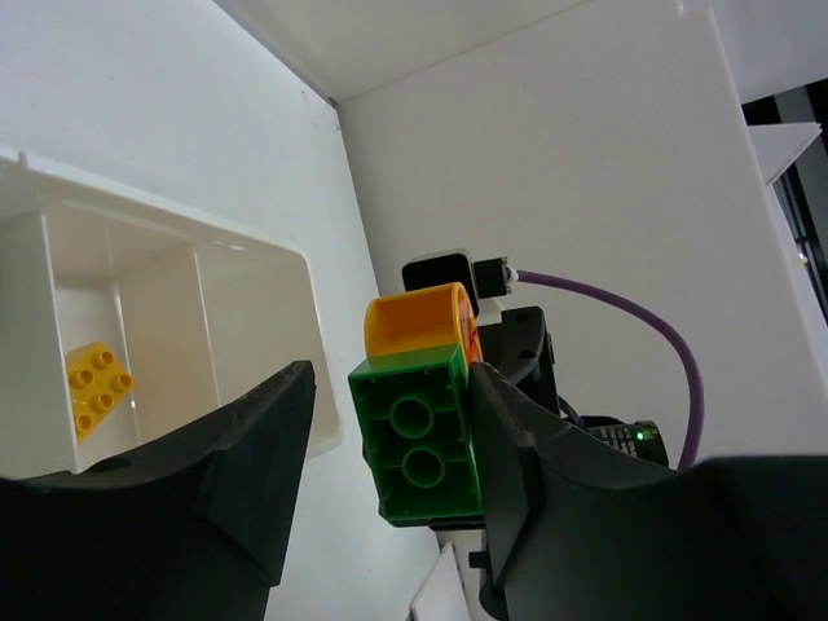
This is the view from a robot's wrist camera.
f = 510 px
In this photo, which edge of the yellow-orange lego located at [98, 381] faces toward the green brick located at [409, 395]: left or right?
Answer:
right
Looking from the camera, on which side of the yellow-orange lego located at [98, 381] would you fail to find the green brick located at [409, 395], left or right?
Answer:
left
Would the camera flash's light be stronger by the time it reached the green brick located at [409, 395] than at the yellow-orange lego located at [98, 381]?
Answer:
yes
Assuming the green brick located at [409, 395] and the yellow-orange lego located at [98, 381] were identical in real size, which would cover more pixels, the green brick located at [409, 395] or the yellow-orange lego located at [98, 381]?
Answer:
the green brick
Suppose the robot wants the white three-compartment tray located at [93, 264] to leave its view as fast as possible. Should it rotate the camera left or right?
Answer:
right
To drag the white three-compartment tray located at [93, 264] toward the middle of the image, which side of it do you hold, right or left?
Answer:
right
